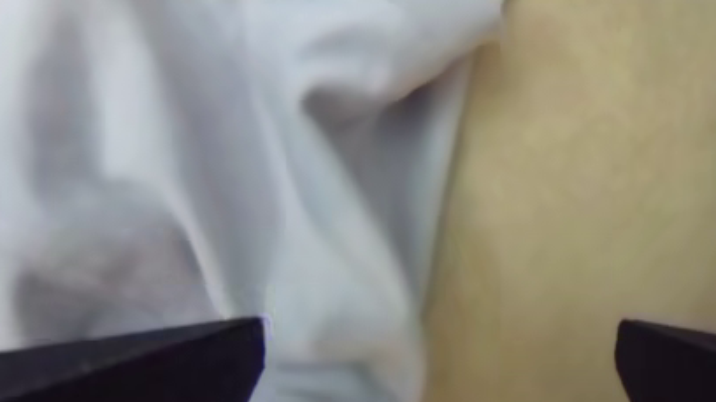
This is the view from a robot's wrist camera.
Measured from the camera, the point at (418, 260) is 16.5 cm away.
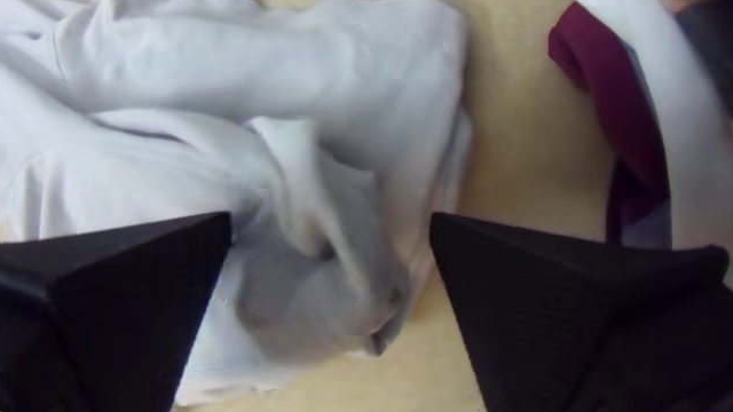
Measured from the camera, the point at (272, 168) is 11.2 cm away.
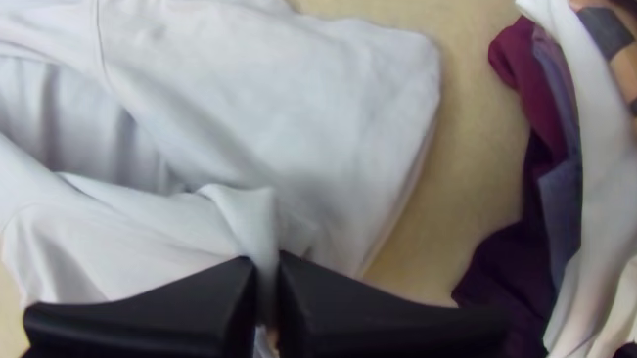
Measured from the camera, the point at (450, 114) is 17.8 cm away.
